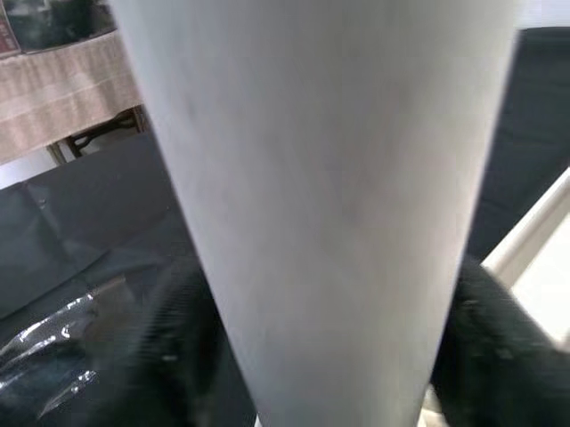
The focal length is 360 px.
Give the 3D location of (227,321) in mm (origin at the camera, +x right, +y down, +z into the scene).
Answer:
(-10, 20, 64)

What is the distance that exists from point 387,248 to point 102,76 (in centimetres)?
96.6

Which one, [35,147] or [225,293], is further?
[35,147]

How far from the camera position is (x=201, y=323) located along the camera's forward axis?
0.063m

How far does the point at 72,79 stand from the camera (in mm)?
817

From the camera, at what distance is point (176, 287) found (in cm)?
6.6

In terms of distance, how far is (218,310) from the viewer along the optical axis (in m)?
0.066

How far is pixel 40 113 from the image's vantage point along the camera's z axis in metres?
0.806

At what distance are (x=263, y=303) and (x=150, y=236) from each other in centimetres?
22.0

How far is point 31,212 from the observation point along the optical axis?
0.290m

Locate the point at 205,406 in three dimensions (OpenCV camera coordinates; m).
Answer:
(-0.014, 0.034, 0.062)

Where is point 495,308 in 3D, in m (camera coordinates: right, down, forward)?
(0.037, 0.017, 0.061)

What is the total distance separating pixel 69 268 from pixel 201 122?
0.782 feet

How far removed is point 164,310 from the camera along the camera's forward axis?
62 mm

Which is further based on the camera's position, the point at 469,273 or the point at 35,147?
the point at 35,147

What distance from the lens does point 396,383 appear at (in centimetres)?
6.1

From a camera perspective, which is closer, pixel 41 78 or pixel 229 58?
pixel 229 58

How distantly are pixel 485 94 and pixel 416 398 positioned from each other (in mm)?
55

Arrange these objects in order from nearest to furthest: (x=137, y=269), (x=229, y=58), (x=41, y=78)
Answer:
(x=229, y=58), (x=137, y=269), (x=41, y=78)

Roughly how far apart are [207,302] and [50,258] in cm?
23.4

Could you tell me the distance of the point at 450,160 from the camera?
5.0 cm

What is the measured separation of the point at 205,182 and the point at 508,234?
24.3 centimetres

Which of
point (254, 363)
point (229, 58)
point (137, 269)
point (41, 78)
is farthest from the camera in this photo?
point (41, 78)
